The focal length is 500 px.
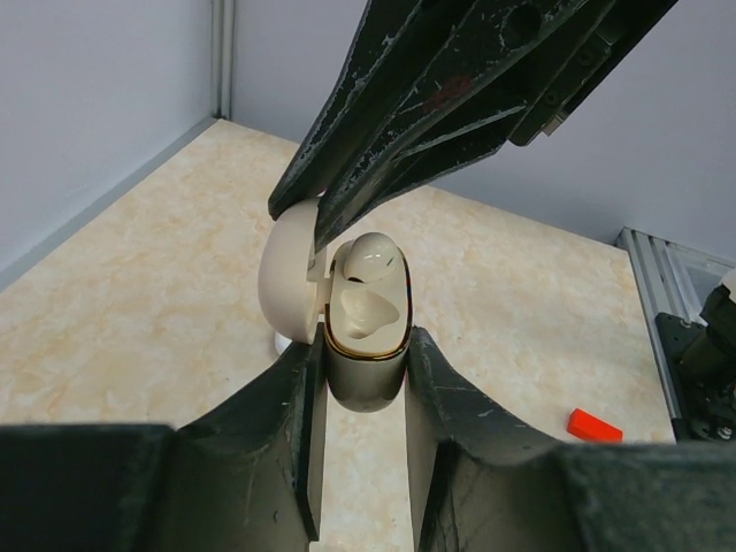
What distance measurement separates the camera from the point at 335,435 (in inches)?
17.67

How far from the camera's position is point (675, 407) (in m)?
0.56

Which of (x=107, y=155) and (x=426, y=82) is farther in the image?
(x=107, y=155)

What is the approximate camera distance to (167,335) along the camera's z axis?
489 mm

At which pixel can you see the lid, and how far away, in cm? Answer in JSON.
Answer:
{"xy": [285, 276], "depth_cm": 12.0}

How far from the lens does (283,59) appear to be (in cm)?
81.4

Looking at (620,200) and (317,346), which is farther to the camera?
(620,200)

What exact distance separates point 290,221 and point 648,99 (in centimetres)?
76.8

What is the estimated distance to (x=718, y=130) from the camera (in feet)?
2.37

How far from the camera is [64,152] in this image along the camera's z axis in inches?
22.29

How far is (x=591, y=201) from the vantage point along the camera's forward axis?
0.84 m

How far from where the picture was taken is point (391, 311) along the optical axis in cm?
13.1

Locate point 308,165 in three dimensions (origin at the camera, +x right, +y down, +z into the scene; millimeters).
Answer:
(-16, -30, 134)

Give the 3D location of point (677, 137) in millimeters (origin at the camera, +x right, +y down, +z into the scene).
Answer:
(464, -208, 741)

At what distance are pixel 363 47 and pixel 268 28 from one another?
76.5cm

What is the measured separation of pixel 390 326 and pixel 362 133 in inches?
2.00

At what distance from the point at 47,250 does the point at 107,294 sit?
0.341ft

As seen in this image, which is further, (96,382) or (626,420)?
(626,420)

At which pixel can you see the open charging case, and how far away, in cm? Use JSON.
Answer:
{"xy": [366, 385], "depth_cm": 12.4}
